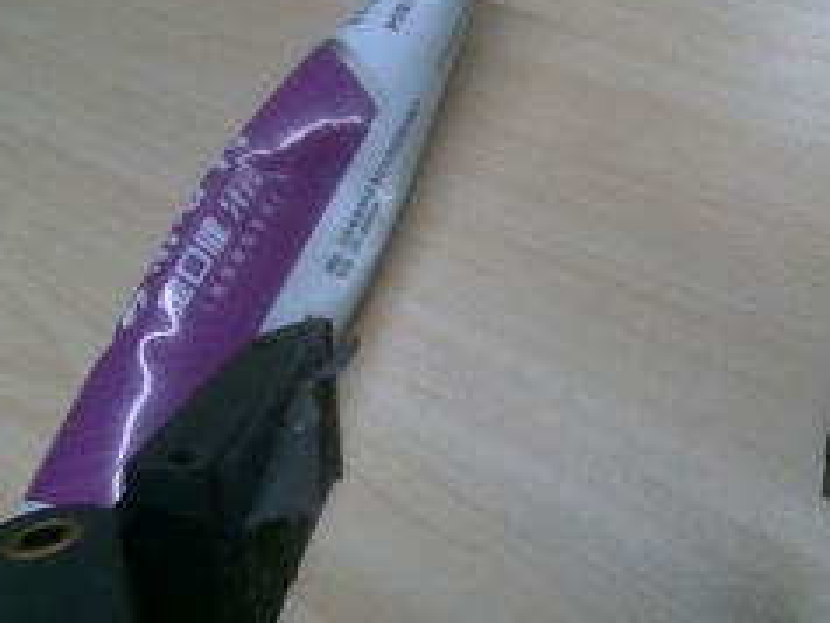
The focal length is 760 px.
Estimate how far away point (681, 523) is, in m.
0.134
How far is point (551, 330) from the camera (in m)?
0.157
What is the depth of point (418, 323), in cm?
16.1
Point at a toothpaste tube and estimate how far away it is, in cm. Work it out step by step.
Location: (267, 257)
Endpoints: (212, 172), (373, 264)
Size in the image = sqrt((373 - 212)^2 + (264 - 172)^2) = 185 px
Real size ≈ 3.5 cm
Depth = focal length * real size / size in the image = 760 * 3.5 / 185 = 14.4 cm
